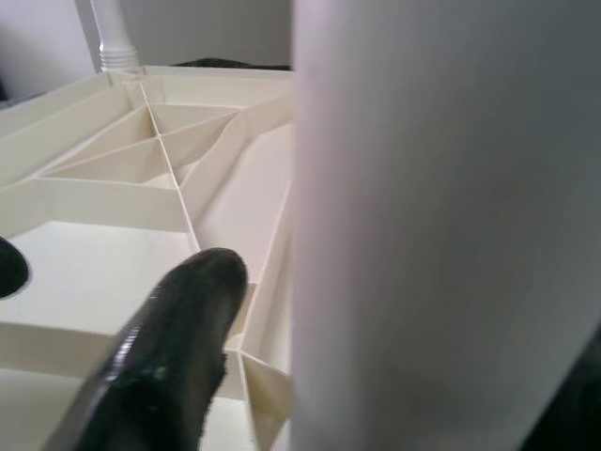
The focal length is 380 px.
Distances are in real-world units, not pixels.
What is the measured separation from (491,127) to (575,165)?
11 millimetres

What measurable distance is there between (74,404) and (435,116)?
2.67 inches

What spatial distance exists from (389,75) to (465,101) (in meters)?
0.010

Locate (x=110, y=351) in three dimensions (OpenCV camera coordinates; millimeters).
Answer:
(-31, 22, 63)

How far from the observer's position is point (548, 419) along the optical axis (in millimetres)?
61

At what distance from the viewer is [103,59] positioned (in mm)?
466

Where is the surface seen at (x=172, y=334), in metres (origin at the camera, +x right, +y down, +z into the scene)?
(-0.021, 0.019, 0.063)

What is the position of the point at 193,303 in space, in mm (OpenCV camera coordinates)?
(-19, 15, 70)

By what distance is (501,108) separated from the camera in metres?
0.045

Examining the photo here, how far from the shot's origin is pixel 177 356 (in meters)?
0.061

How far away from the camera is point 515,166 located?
0.044m

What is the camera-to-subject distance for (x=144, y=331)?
0.063m

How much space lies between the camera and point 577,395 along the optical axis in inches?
2.36

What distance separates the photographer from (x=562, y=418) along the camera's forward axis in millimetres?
60

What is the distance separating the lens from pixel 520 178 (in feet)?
0.146
